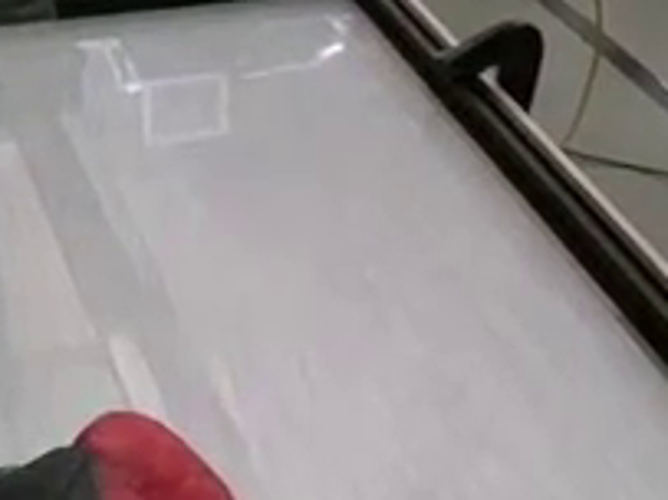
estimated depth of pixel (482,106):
665 millimeters.
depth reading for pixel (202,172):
604 millimeters.
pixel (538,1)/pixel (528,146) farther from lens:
Pixel (538,1).
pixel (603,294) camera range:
550 millimeters.
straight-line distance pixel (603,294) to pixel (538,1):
2651 millimeters.
